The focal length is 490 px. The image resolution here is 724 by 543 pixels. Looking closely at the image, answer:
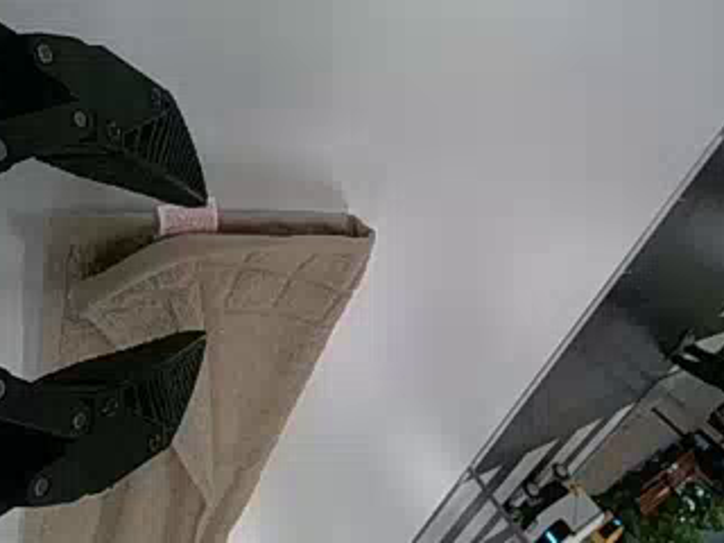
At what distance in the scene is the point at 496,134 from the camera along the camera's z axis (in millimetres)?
307

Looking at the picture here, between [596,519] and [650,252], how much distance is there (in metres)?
3.363

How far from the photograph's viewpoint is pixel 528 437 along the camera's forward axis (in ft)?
13.470

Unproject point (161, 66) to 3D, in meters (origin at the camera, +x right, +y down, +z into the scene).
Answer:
(-0.075, -0.077, 0.186)

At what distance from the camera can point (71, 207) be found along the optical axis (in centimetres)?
20.1

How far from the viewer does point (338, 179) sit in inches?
10.41

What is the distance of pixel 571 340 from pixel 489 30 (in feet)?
10.890

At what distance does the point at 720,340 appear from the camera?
6.274 m

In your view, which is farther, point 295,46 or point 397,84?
point 397,84

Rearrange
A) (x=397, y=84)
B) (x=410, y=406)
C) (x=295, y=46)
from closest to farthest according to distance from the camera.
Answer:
(x=295, y=46), (x=397, y=84), (x=410, y=406)

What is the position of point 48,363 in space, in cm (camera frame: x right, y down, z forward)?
(-15.1, 4.4, 24.0)

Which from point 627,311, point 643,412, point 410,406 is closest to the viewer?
point 410,406

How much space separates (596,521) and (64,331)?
5950 mm

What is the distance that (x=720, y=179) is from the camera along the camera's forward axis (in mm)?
2897

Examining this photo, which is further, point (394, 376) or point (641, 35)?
point (394, 376)

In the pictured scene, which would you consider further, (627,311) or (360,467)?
(627,311)

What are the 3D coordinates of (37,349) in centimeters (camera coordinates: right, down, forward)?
(-15.2, 3.7, 23.3)

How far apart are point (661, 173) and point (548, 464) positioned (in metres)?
5.440

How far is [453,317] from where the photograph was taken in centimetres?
42.6

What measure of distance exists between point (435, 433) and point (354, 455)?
12.8 cm

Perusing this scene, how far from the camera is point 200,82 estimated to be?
7.75 inches

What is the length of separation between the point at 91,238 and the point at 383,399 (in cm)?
30.5

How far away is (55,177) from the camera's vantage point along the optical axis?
192 mm
